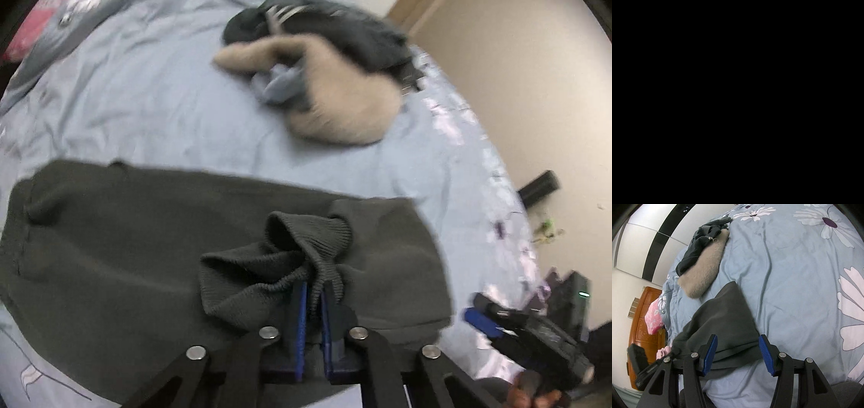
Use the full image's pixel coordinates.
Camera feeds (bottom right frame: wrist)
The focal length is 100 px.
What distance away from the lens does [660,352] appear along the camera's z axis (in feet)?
1.416

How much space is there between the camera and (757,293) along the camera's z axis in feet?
0.647

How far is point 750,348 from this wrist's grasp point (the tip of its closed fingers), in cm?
5.0

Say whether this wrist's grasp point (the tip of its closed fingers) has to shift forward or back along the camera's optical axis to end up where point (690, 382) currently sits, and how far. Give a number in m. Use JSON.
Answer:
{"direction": "back", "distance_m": 0.084}

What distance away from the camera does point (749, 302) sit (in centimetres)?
20.7

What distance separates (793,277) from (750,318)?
117 millimetres

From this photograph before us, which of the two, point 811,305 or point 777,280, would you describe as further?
point 777,280

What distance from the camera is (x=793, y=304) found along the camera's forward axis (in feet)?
0.469

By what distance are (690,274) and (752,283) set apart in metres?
0.222

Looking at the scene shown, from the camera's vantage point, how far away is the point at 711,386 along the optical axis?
0.216m

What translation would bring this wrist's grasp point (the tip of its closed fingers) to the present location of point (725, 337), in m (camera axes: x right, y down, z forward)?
(-0.022, 0.009, 0.037)

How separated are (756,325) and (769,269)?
123 millimetres

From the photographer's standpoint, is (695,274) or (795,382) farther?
(695,274)

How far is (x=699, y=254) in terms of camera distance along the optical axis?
28.7cm

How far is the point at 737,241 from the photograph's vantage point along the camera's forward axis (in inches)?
10.07

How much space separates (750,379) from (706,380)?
157 mm

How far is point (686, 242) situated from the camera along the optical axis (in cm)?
111.4

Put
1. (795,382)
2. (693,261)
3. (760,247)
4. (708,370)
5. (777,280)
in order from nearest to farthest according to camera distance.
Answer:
(708,370) < (795,382) < (777,280) < (760,247) < (693,261)

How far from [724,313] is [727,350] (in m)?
0.071

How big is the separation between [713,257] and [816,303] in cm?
30.8

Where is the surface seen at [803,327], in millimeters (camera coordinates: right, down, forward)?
(102, 24, 124)

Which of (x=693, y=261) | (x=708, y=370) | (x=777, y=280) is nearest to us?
(x=708, y=370)

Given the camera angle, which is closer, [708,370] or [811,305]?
[708,370]

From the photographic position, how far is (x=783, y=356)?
2.72 inches

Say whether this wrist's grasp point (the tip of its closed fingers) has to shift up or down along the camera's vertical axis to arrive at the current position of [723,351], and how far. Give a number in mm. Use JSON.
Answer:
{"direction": "down", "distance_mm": 36}

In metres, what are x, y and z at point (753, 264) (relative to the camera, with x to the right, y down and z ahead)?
(0.039, -0.115, 0.213)

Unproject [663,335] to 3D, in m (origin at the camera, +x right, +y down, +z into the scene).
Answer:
(-1.062, 0.340, 1.055)
